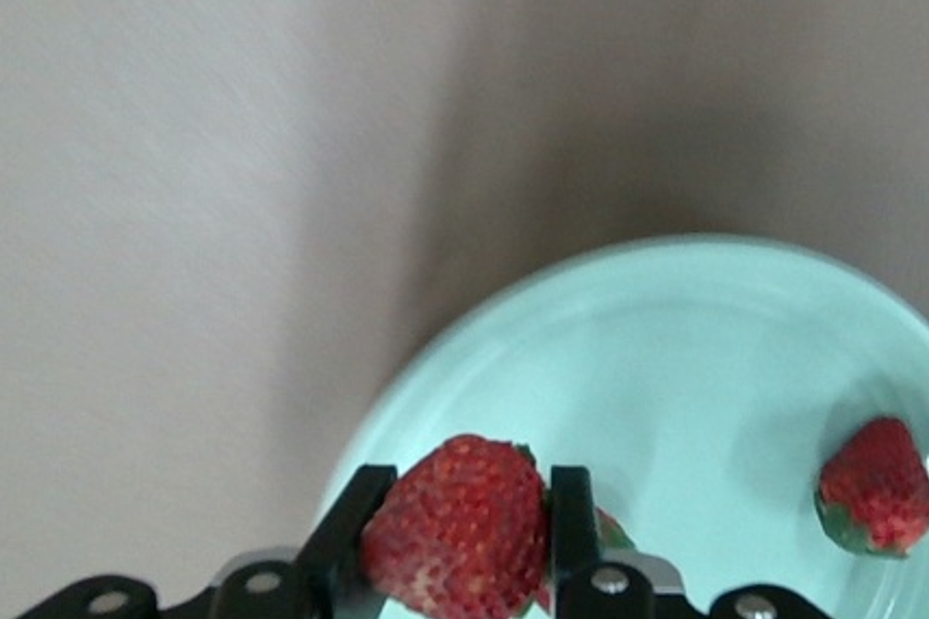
<question>In camera-relative terms, what left/right, up/down and forward/back movement carries the red strawberry at (875, 500) to the position of the pale mint-green plate at (697, 370)?
A. 4.9 cm to the right, 3.5 cm down, 0.9 cm forward B. 4.9 cm to the left, 3.5 cm up, 0.9 cm forward C. 4.9 cm to the left, 3.5 cm down, 0.9 cm forward D. 4.9 cm to the right, 3.5 cm up, 0.9 cm forward</question>
<answer>B</answer>
<question>Would you say the red strawberry at (875, 500) is narrower than 6 cm?
A. Yes B. No</question>
<answer>A</answer>
